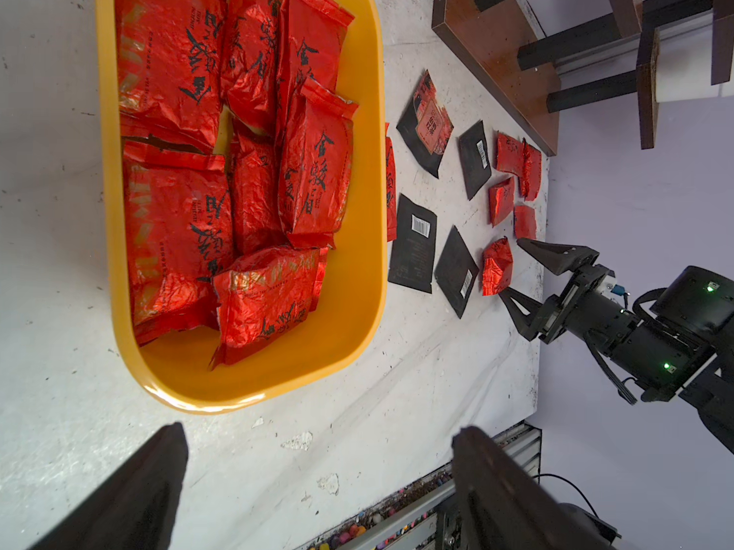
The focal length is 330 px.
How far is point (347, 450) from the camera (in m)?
0.303
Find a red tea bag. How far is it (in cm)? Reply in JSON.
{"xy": [317, 151], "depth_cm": 20.7}
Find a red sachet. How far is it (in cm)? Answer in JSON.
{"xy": [179, 247], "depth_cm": 17.7}
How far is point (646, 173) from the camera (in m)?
0.606
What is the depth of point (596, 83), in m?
0.581
